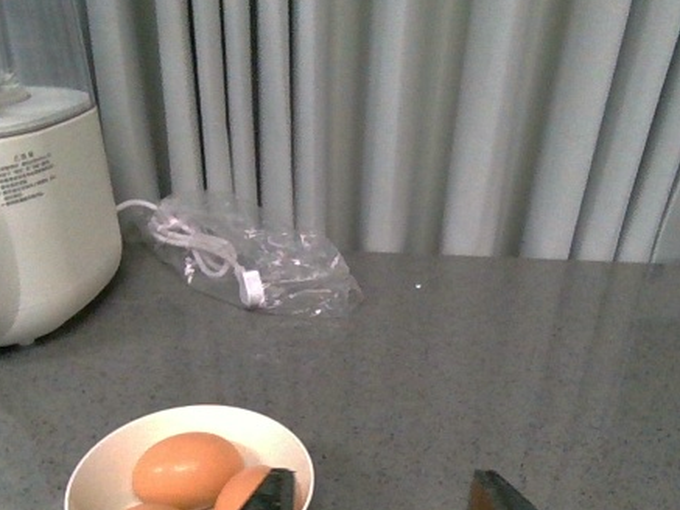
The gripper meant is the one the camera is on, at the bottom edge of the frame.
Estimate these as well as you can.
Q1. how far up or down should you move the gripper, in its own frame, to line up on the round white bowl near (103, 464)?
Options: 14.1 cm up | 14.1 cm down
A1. 14.1 cm down

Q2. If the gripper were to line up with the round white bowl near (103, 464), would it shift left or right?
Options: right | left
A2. left

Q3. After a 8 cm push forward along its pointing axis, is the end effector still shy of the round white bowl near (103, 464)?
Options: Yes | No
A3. Yes

